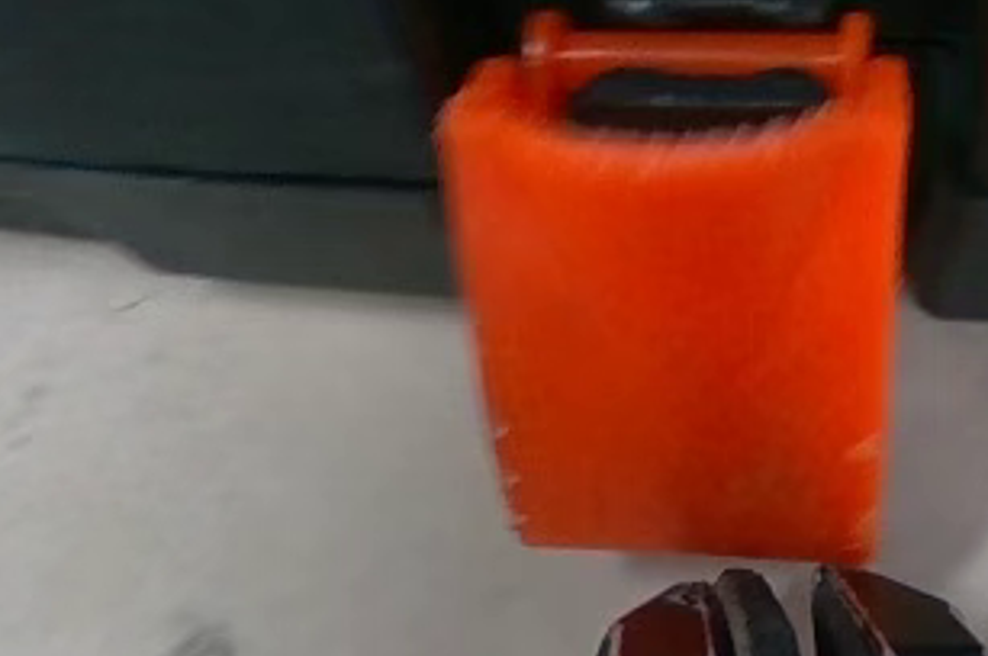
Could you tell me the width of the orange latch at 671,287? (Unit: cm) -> approximately 2.6cm
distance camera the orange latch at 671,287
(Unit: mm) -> approximately 74mm
